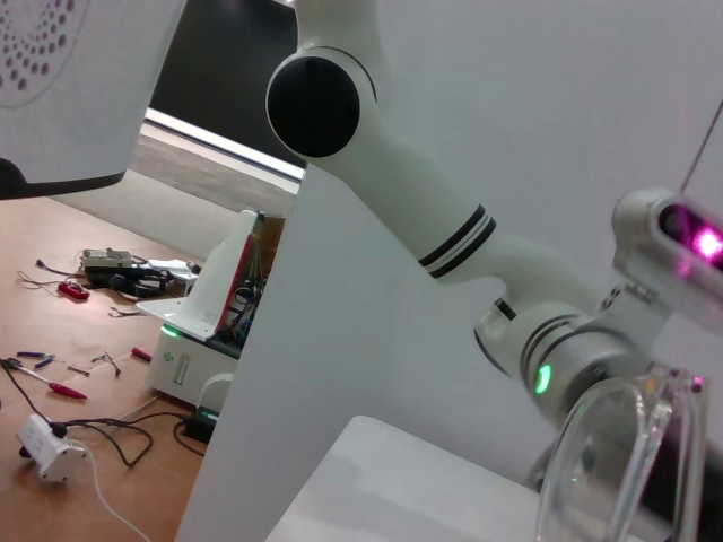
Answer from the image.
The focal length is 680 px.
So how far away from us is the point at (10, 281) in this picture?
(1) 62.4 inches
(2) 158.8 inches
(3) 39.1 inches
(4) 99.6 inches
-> (4) 99.6 inches
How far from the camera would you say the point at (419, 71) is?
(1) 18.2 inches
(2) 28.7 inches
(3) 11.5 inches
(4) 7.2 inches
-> (2) 28.7 inches
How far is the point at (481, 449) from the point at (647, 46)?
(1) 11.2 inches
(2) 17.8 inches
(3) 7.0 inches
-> (2) 17.8 inches
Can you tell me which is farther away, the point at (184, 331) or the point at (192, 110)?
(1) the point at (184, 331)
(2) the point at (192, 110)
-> (2) the point at (192, 110)
